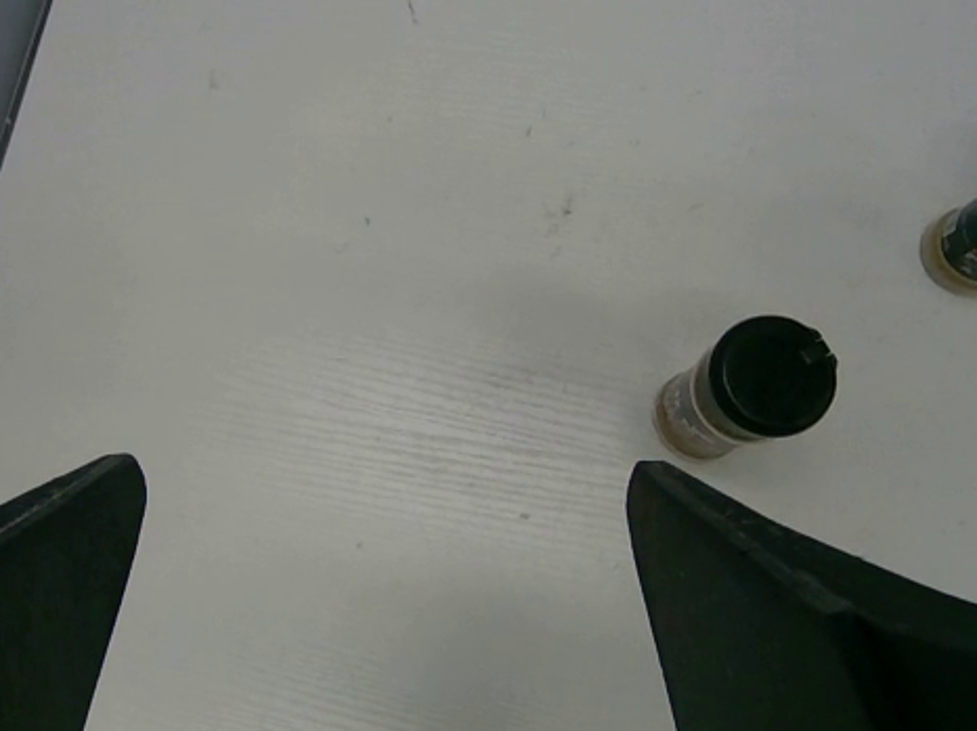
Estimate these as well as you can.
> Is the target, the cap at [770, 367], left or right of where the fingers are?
right
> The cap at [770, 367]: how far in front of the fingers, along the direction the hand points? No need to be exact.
90 millimeters
